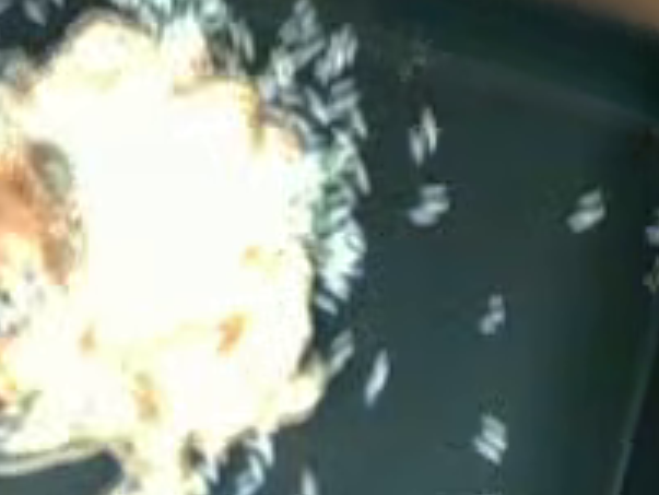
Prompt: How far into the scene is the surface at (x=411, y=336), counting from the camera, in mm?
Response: 285 millimetres.

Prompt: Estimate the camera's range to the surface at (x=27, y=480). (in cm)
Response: 28.6 centimetres.

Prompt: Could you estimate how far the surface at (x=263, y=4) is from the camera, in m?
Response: 0.297 metres.

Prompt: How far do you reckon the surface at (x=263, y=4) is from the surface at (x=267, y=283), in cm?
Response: 7.6 centimetres.

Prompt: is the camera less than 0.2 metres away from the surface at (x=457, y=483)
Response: Nope.

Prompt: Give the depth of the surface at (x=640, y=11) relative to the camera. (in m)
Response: 0.295 metres.

